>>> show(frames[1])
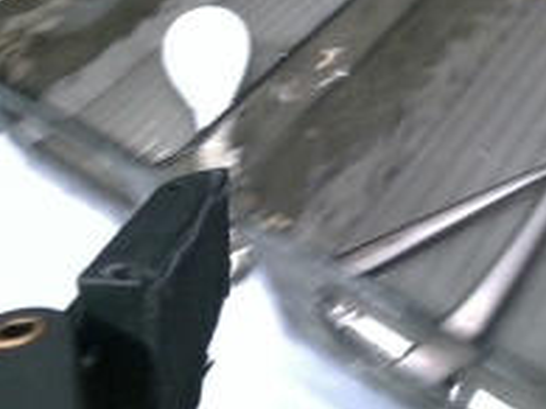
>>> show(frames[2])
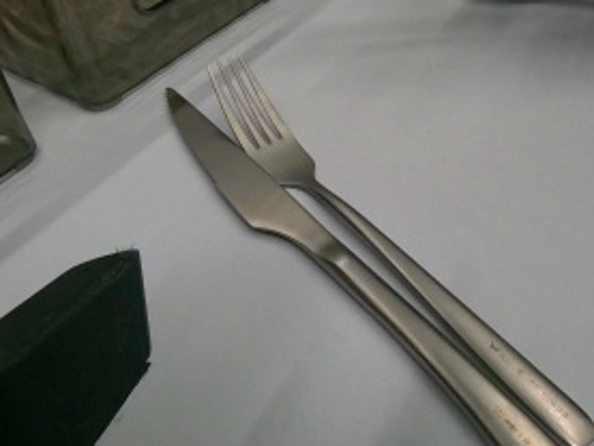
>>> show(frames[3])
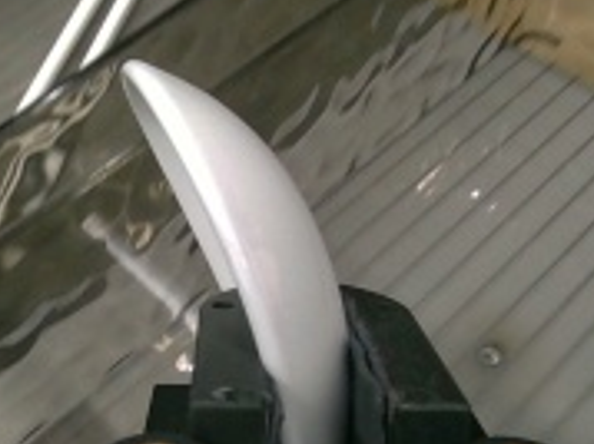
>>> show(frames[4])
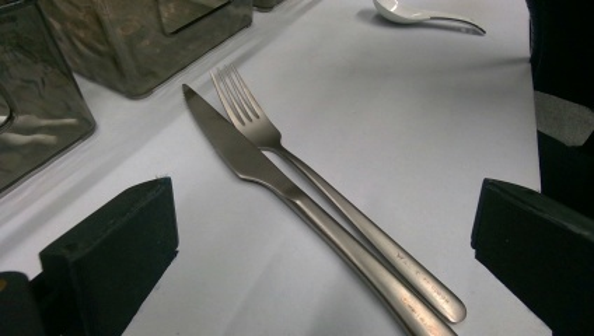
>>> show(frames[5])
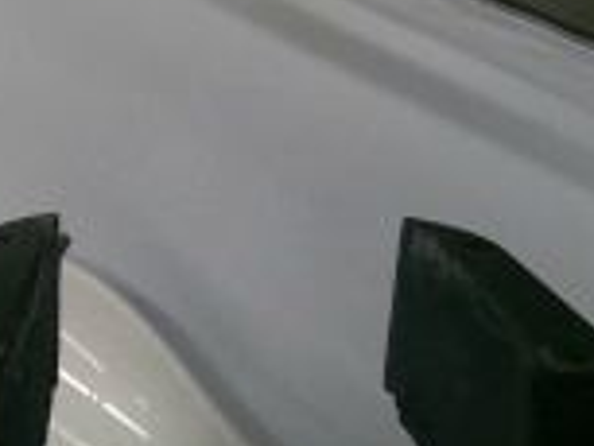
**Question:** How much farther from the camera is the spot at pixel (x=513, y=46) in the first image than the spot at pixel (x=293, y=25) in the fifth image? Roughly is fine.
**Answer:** 11 centimeters

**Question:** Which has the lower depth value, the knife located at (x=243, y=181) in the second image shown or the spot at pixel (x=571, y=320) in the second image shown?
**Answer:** The spot at pixel (x=571, y=320) in the second image shown

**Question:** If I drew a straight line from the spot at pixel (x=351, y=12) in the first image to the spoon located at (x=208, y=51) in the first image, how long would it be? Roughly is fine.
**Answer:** About 11 centimeters

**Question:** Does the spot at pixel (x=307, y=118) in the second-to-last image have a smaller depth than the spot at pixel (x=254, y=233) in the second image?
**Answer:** No

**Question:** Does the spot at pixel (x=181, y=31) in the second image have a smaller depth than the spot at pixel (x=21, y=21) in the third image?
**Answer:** Yes

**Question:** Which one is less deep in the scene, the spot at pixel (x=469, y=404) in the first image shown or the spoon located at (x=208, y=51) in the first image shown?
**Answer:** The spot at pixel (x=469, y=404) in the first image shown

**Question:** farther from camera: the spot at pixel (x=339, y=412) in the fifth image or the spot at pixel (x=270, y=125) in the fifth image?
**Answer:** The spot at pixel (x=270, y=125) in the fifth image

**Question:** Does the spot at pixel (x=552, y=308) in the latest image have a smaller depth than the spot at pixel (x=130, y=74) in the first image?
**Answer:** Yes

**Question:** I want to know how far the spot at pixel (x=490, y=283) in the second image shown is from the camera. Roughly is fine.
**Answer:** About 17 centimeters

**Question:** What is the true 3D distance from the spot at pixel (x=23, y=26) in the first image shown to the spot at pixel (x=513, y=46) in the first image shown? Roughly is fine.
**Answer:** About 26 centimeters

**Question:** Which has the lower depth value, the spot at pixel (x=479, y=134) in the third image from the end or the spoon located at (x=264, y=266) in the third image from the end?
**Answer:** The spoon located at (x=264, y=266) in the third image from the end

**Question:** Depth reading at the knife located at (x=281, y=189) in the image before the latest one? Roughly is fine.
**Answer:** About 17 centimeters

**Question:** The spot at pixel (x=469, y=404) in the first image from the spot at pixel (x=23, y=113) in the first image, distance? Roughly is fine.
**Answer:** About 19 centimeters

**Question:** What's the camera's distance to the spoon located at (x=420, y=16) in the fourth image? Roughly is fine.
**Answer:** About 33 centimeters

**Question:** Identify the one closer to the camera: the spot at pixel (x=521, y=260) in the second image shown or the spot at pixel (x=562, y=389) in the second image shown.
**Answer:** The spot at pixel (x=562, y=389) in the second image shown

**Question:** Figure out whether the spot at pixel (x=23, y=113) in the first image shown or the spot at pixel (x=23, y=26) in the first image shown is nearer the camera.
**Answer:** The spot at pixel (x=23, y=113) in the first image shown

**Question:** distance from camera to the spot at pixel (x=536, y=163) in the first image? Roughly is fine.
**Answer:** About 25 centimeters

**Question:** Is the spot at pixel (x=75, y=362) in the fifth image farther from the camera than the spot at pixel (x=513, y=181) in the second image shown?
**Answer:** No

